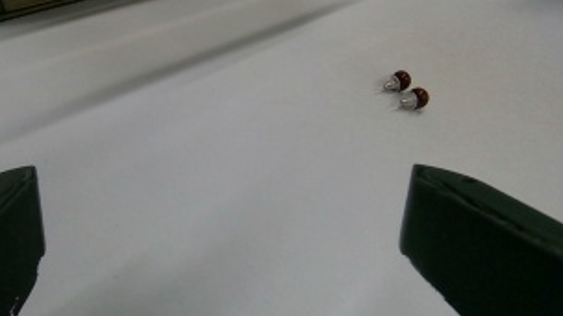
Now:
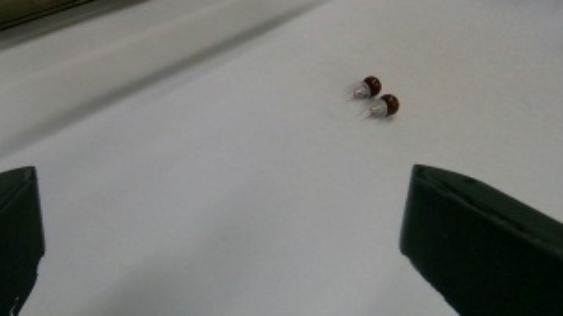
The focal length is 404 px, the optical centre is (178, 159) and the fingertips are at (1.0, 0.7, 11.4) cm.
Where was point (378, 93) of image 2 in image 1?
[408, 87]
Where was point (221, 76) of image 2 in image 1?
[254, 64]
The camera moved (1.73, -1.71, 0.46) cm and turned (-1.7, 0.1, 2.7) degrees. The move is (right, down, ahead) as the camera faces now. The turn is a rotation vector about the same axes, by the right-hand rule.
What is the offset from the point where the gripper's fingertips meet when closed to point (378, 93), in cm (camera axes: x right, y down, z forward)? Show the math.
In image 1: (408, 87)
Lens distortion: small
With the camera's turn undone = (408, 87) rotated by (1.7, -0.1, -2.7) degrees = (405, 64)
Disparity in y = 64 - 93 = -29 px
Pixels from centre = 64 - 159 = -95 px
Depth = (focal length × move down - pixels from centre × move ahead) / disparity = (404 × (-1.71) - (-95) × 0.46) / (-29) = (-690.84 - (-43.7)) / (-29) = -647.14 / (-29) = 22.3 cm
Right of the camera ≈ 11.2 cm
Down from the camera ≈ -3.7 cm
Offset = (right, down, depth) - fingertips = (11.2, -3.7, 22.3) - (1.0, 0.7, 11.4) = (10.2, -4.4, 10.9) cm
Between the fingers? no
